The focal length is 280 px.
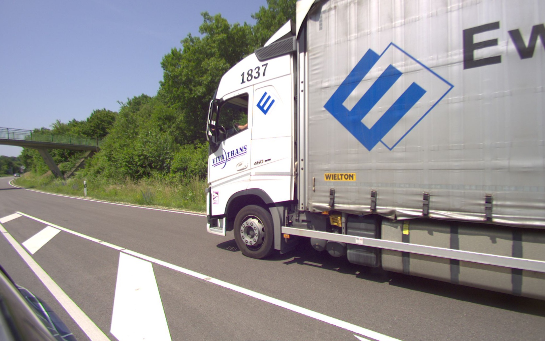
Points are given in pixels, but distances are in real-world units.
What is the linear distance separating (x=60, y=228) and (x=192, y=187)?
8344 millimetres

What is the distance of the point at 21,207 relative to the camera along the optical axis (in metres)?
13.4

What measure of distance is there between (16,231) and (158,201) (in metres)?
7.16

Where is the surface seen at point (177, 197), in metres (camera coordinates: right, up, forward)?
(-4.63, -1.37, 14.40)

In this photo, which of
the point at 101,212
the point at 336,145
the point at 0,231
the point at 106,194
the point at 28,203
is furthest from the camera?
the point at 106,194

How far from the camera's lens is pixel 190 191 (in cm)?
1599

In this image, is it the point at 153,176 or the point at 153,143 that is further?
the point at 153,176

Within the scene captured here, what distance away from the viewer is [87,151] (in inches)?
1880

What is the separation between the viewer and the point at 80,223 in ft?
29.0

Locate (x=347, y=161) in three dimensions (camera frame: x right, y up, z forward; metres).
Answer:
(1.07, 0.11, 3.83)

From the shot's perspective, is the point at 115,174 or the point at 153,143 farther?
the point at 115,174

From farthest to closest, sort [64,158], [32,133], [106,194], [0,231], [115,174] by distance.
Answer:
1. [64,158]
2. [32,133]
3. [115,174]
4. [106,194]
5. [0,231]

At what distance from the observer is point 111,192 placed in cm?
2049

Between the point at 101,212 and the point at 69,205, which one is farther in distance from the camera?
the point at 69,205

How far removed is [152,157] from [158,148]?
3236mm

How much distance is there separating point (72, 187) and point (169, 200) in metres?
18.3

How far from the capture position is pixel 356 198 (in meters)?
3.71

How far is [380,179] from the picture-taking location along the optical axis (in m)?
3.59

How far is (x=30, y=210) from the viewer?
12.4 metres

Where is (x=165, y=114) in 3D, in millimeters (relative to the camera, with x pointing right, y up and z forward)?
(-13074, 6849, 36195)

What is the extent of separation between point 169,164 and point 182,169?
6.21ft

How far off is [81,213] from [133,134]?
1578cm

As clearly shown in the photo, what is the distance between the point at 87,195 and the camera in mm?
20448
